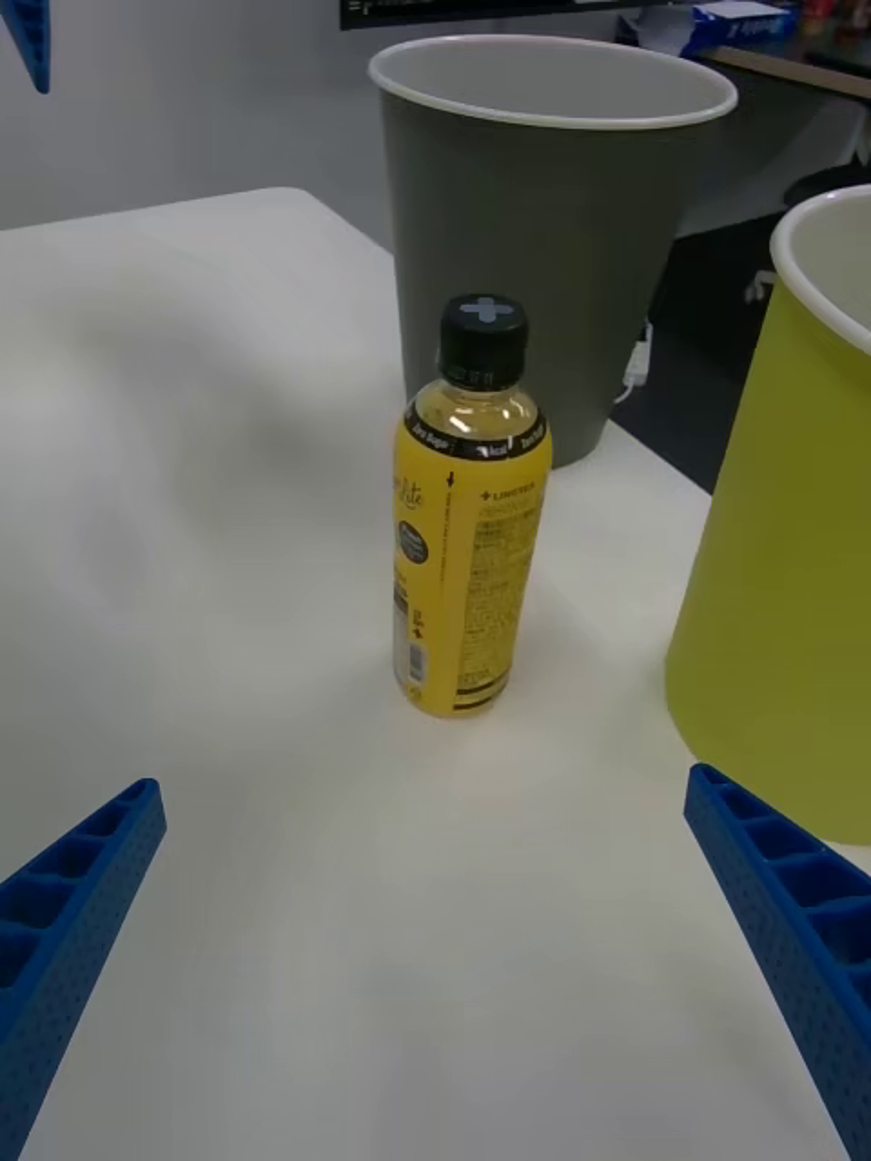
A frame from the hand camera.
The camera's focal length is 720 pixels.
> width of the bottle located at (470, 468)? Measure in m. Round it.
0.06 m
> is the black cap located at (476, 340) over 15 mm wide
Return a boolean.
true
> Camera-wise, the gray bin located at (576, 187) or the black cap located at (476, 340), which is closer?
the black cap
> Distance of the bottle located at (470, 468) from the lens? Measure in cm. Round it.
26 cm
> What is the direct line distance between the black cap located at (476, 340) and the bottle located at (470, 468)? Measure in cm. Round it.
4 cm
